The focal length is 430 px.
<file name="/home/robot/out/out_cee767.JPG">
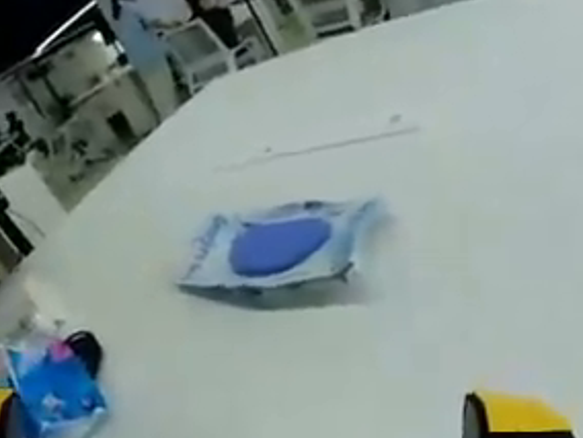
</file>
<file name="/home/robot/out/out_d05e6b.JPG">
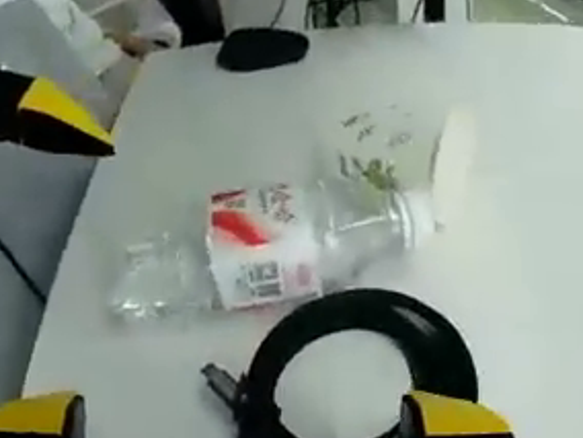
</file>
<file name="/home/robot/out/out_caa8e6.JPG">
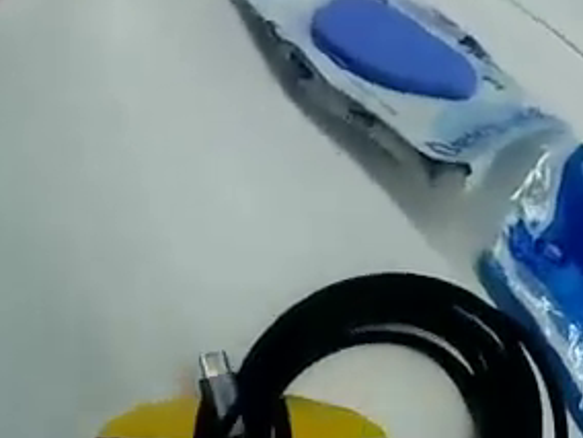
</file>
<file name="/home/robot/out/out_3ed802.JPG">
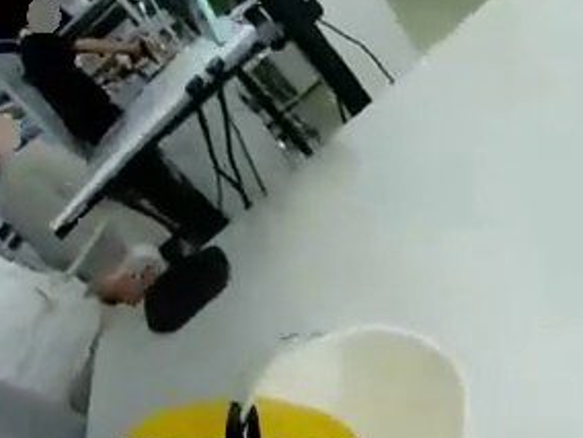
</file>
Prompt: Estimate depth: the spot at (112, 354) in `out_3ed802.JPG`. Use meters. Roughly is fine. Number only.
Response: 0.42

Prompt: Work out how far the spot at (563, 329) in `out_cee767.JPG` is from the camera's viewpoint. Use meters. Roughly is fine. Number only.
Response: 0.23

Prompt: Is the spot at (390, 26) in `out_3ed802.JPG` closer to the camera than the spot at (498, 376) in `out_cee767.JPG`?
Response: No

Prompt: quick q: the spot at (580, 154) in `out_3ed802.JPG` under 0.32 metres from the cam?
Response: Yes

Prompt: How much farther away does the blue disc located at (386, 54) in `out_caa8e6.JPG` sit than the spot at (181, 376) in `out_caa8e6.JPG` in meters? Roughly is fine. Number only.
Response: 0.08

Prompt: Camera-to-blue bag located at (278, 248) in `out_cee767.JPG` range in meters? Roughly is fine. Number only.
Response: 0.40

